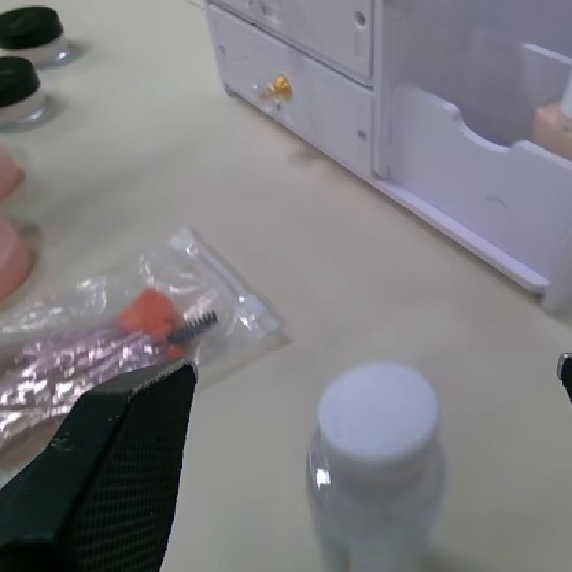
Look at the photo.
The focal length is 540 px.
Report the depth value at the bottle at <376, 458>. 95 mm.
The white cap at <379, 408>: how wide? 21 mm.
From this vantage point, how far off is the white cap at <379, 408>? 98 mm.
